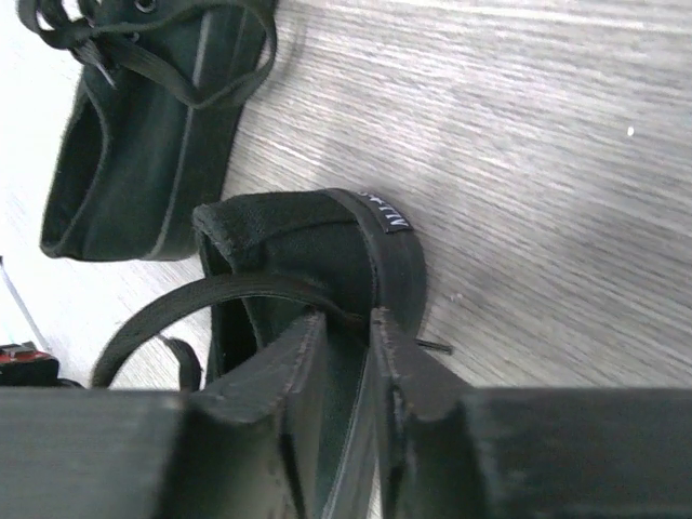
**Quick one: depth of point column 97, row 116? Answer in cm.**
Maybe 22.7 centimetres.

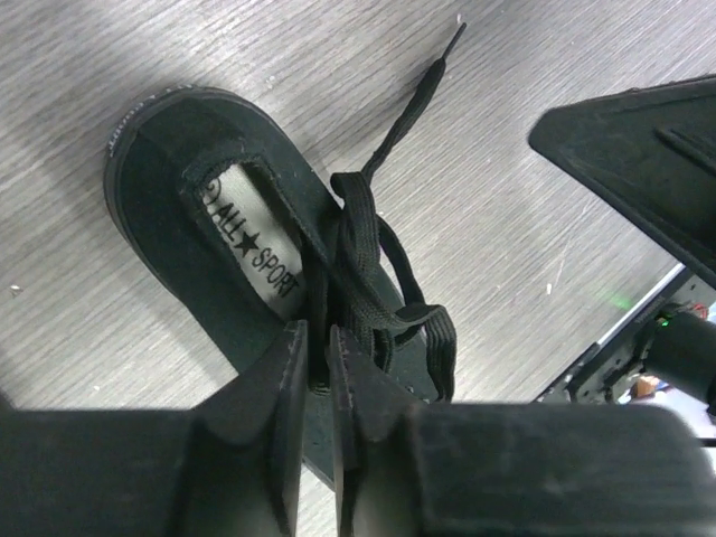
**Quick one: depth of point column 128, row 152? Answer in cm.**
Maybe 13.1 centimetres.

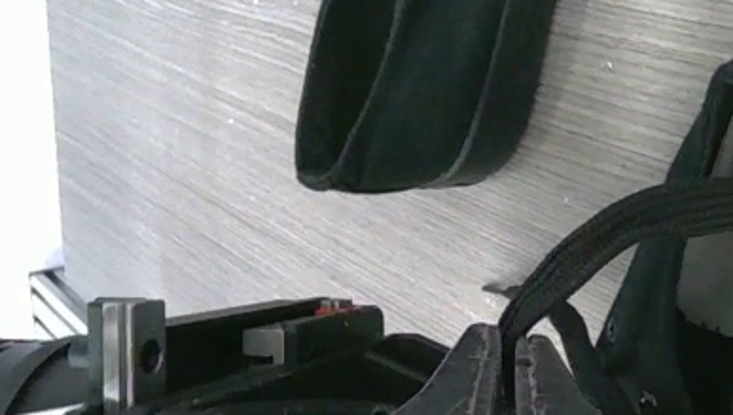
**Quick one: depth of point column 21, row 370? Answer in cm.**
Maybe 19.6 centimetres.

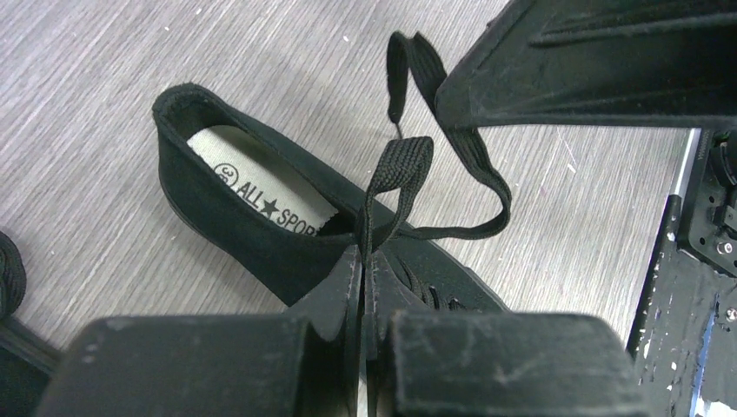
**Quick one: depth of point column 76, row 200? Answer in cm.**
Maybe 19.2 centimetres.

